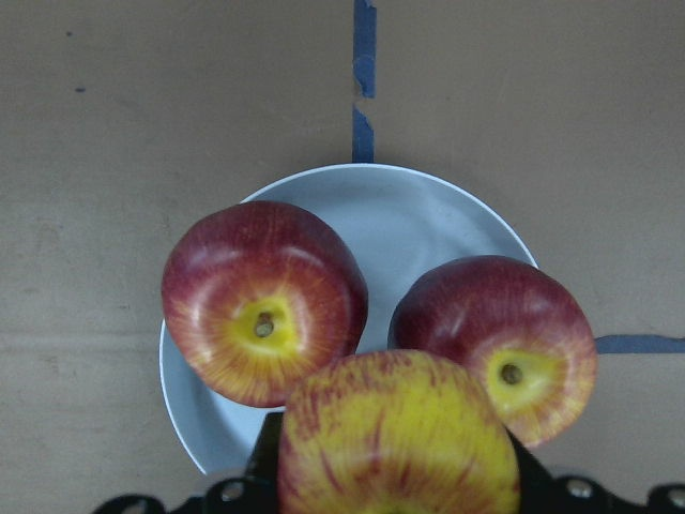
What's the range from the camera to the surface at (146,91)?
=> It's about 22.1 centimeters away.
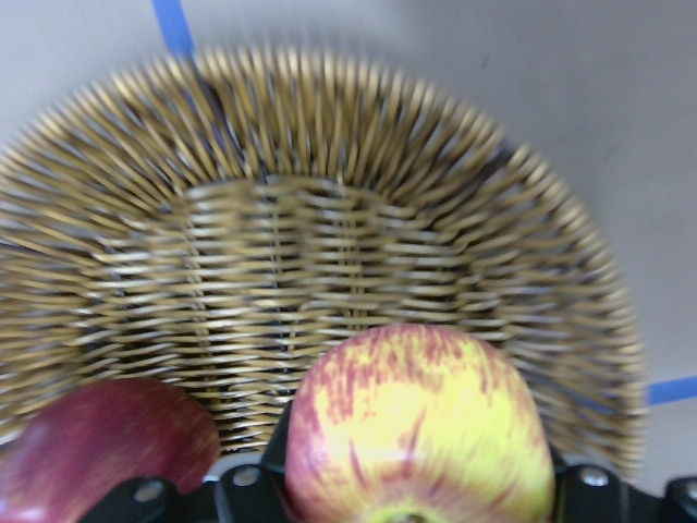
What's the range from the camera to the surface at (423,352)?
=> It's about 11.6 centimeters away.
